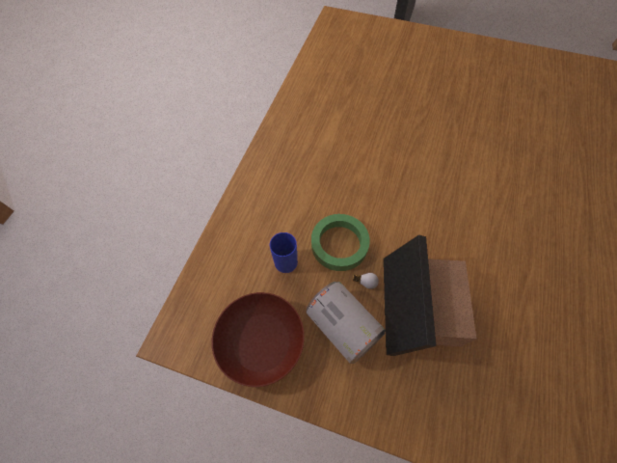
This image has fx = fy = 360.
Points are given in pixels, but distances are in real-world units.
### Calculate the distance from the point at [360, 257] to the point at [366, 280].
1.7 inches

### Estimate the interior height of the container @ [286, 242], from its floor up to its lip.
2.6 inches

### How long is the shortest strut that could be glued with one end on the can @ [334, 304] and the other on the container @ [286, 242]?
3.0 inches

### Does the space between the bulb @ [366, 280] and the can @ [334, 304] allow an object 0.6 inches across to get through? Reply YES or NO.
YES

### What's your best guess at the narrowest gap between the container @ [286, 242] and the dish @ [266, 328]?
2.1 inches

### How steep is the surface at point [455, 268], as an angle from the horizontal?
0 deg

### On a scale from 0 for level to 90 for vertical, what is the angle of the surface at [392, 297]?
68 deg

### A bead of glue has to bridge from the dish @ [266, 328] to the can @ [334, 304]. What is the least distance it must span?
0.5 inches

